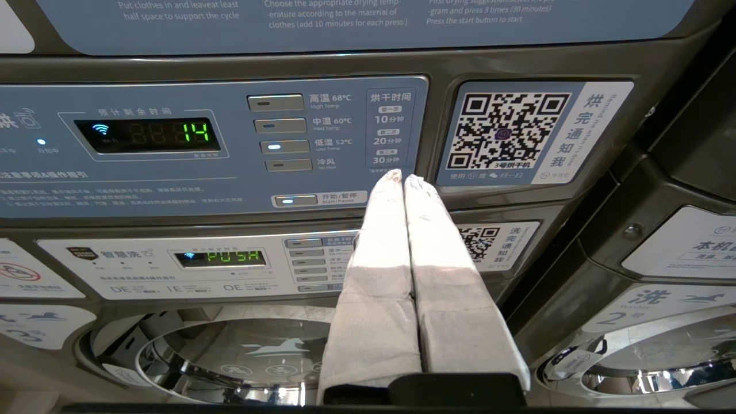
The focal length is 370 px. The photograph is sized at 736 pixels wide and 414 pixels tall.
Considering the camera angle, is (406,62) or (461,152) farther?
(461,152)

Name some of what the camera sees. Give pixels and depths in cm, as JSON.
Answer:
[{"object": "control panel", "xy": [213, 143], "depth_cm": 21.1}]

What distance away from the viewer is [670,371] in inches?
29.38

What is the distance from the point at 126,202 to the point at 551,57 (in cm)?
26.7

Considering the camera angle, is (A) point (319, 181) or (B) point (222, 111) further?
(A) point (319, 181)

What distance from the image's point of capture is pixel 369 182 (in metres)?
0.247

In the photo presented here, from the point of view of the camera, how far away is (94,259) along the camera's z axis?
303 millimetres

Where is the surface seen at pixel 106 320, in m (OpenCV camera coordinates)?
(-0.287, 0.121, 0.409)

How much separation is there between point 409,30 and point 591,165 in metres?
0.174

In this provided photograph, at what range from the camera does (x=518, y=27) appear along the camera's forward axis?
0.174 metres

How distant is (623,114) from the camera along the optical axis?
8.94 inches

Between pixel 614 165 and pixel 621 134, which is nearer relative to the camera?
pixel 621 134

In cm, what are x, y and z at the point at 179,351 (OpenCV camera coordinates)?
(-29.8, 22.2, 59.0)

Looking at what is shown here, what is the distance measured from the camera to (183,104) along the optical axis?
190 mm

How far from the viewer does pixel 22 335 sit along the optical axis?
0.453 m

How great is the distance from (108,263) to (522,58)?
338mm

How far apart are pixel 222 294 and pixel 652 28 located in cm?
37.0

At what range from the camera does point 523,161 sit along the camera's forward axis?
0.829 ft
